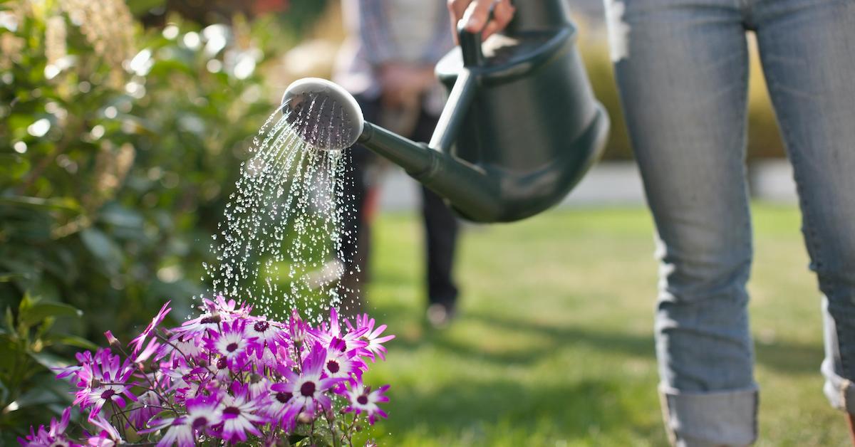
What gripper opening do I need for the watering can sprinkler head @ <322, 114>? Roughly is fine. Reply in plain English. Just about 0.1 m.
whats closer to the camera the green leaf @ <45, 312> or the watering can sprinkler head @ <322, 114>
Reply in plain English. The watering can sprinkler head, I think.
